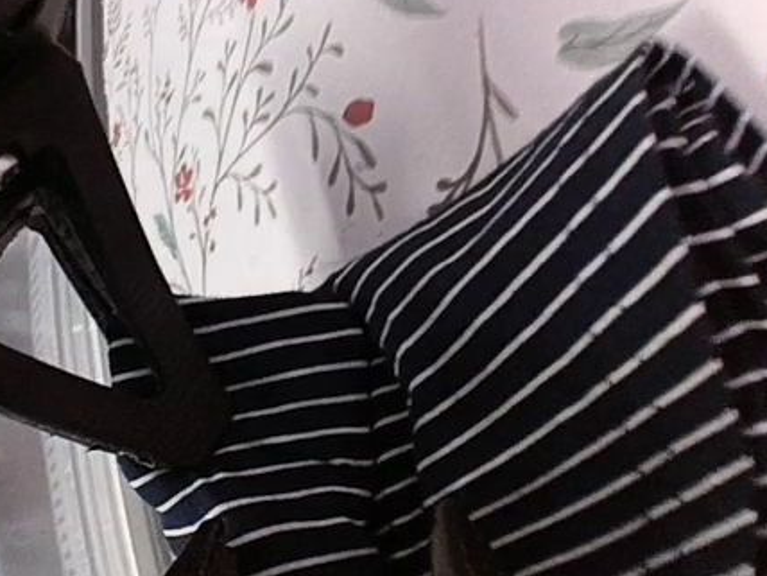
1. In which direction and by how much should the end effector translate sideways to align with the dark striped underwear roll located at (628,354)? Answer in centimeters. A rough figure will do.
It's 4 centimeters right.
